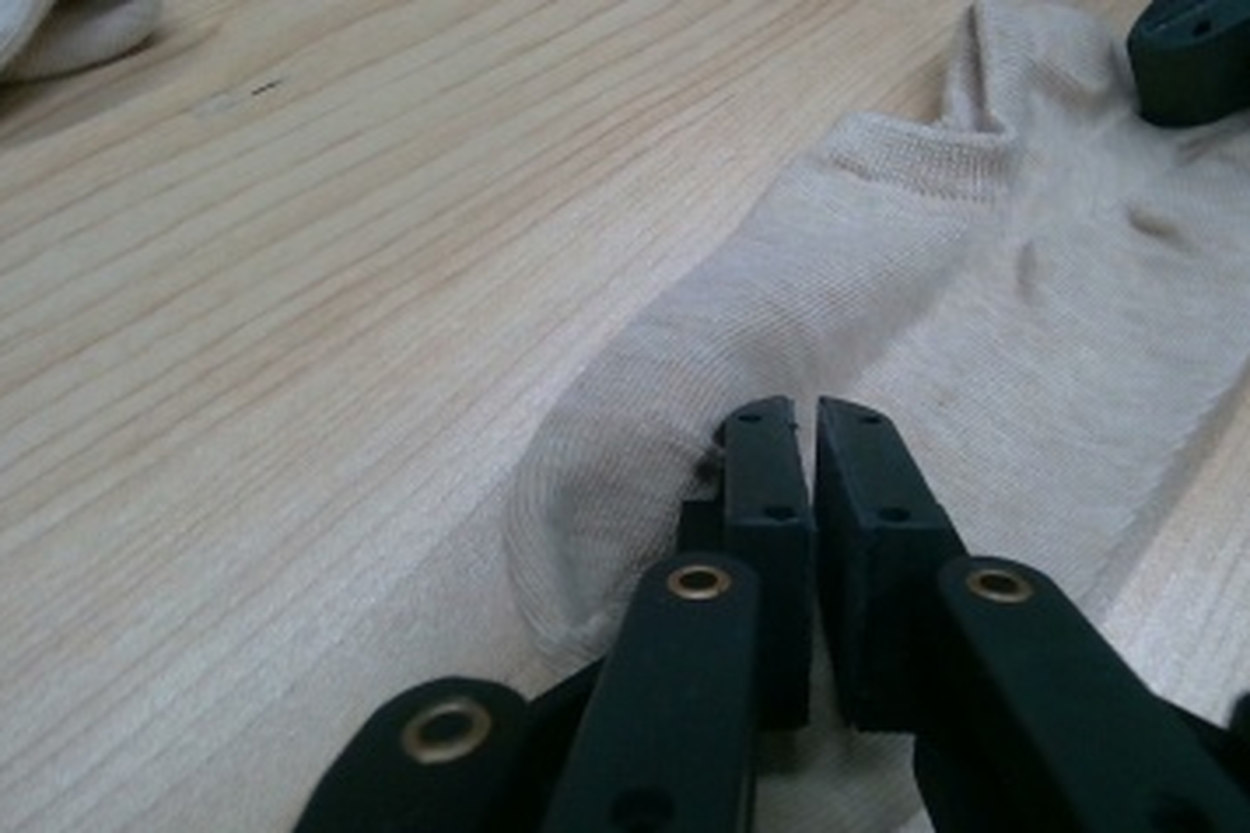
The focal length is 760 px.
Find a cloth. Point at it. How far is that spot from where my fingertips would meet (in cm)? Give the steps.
Where the fingertips would meet: at (793, 471), depth ≈ 11.4 cm
Cloth: at (1003, 271), depth ≈ 12.1 cm
Forward = object depth − fingertip depth = 12.1 − 11.4 = 0.7 cm
Right of the fingertips ≈ 3.4 cm
Down from the fingertips ≈ -3.1 cm
Distance = √(forward² + right² + down²) = √(0.7² + 3.4² + (-3.1)²) = 4.7 cm
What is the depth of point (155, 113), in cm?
14.1
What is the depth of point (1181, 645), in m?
0.11
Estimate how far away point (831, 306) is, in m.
0.10
